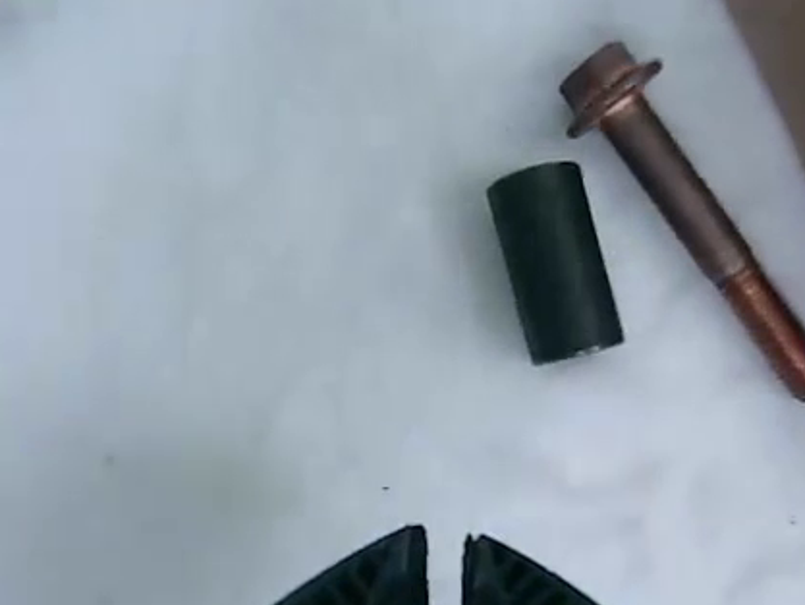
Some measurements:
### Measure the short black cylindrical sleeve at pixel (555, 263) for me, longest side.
Roughly 0.035 m.

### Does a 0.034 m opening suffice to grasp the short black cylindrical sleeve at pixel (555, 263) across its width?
Yes.

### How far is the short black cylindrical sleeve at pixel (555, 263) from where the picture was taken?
Close to 0.160 m.

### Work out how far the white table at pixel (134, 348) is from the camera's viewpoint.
The camera is 0.170 m from the white table at pixel (134, 348).

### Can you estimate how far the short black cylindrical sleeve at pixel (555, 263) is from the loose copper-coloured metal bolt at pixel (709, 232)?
0.032 m or so.

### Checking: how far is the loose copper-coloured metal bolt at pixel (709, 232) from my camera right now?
About 0.167 m.

